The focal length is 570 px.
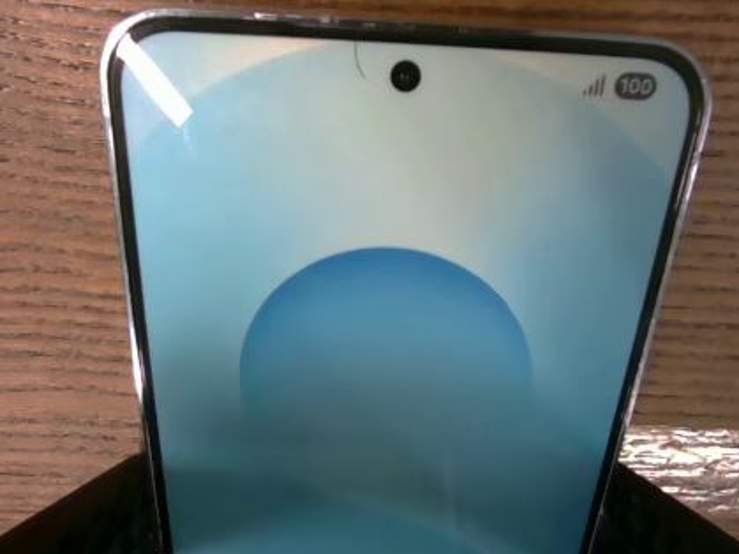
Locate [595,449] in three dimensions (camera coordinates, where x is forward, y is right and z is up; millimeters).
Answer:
(82, 33, -25)

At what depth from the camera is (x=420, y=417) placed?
8.0 centimetres

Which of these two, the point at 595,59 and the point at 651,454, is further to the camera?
the point at 651,454

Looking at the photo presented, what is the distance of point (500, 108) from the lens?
0.214ft

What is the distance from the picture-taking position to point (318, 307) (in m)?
0.075

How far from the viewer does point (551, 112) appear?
0.214 ft

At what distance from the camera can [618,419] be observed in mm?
80

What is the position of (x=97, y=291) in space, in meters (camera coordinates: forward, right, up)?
(0.087, -0.041, -0.002)

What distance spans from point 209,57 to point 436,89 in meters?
0.026

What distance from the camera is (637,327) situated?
0.246 ft

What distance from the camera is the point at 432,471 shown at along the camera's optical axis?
8.4 cm

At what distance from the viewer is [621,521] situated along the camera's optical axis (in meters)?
0.084

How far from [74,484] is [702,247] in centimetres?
11.0

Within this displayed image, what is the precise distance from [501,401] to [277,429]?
3.2 centimetres

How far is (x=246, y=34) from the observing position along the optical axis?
0.064m

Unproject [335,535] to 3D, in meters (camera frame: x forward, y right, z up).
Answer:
(0.088, -0.005, -0.040)

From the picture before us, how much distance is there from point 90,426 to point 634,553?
0.087 metres

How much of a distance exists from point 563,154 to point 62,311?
0.249 ft

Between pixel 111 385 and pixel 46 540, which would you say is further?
pixel 111 385

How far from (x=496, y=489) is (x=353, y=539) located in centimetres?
2.4

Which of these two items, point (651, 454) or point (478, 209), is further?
point (651, 454)
